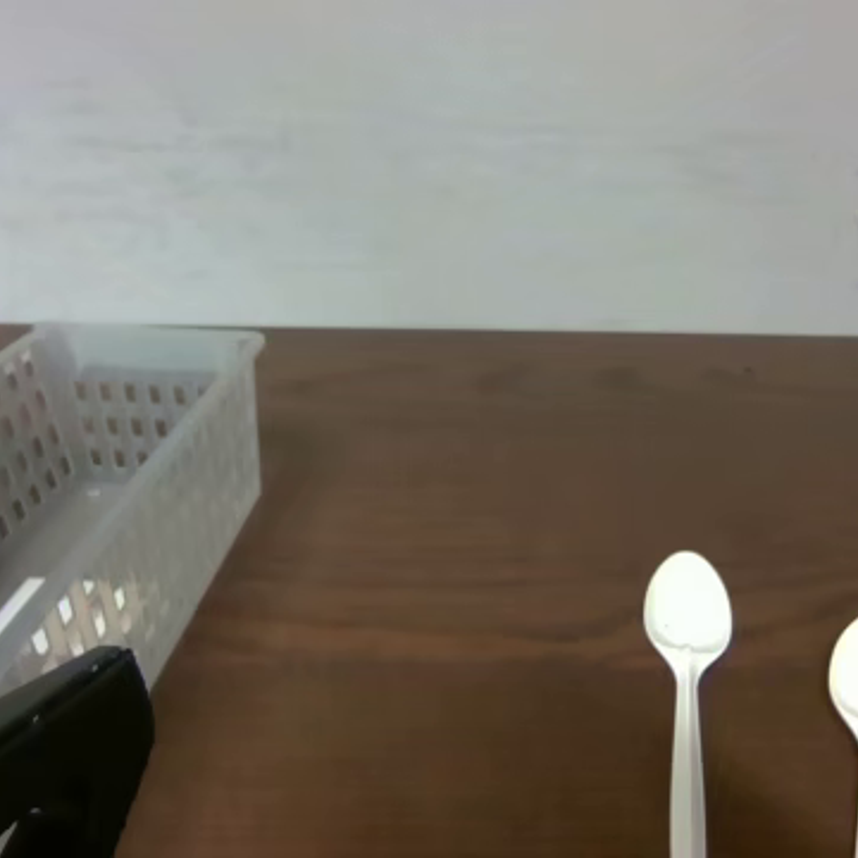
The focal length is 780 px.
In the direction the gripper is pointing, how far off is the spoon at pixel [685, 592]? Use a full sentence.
The forward distance from the fingertips along the gripper's pointing direction to the spoon at pixel [685, 592] is 219 millimetres.
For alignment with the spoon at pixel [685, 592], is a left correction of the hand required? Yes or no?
no
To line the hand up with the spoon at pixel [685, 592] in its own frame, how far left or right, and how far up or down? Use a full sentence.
Aligning the claw with the spoon at pixel [685, 592] in gripper coordinates takes 85 millimetres to the right and 145 millimetres down.
